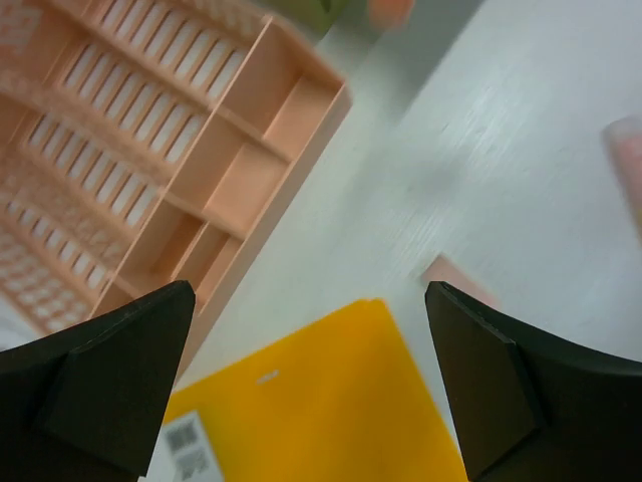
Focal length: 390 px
- How far away does the spot at (x=309, y=458) sit from the point where this was shot, in metres? Leave out the unit.
= 0.347
- depth check: the spot at (x=140, y=314) vs the spot at (x=365, y=238), which is farther
= spot at (x=365, y=238)
- Pick the nearer of the spot at (x=537, y=393) and the spot at (x=308, y=461).
= spot at (x=537, y=393)
- How far is the spot at (x=350, y=270) from me, looking through this camera, in metres? Leave out the unit.
= 0.358
- Find the depth of the spot at (x=183, y=240). (in metres) Leave out the unit.
= 0.368
- how far away is the spot at (x=183, y=240) from the spot at (x=308, y=461)
(in metres) Leave out the unit.
= 0.231
